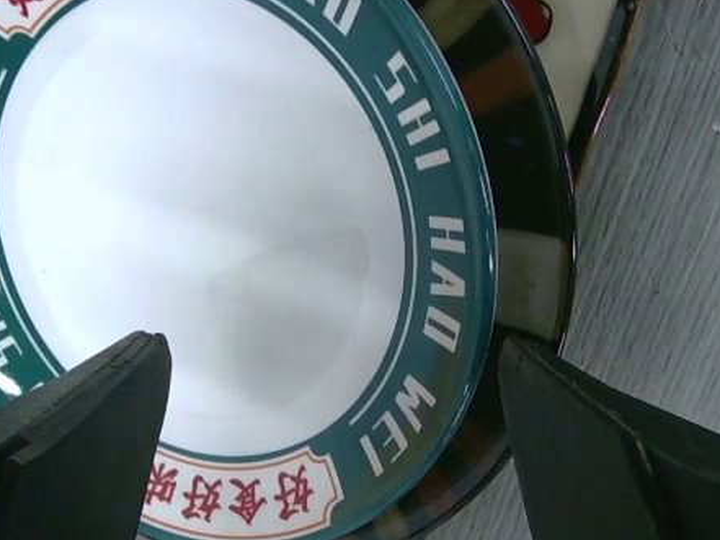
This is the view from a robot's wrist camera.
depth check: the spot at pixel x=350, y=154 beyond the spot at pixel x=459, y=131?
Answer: Yes
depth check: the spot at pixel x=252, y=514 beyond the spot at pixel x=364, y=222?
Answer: Yes
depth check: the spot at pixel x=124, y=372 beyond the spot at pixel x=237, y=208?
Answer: No
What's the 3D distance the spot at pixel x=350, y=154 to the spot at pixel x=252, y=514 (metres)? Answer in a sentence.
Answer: I get 0.117 metres.
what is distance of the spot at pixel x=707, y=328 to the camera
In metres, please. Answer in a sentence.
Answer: I'd estimate 0.178 metres.
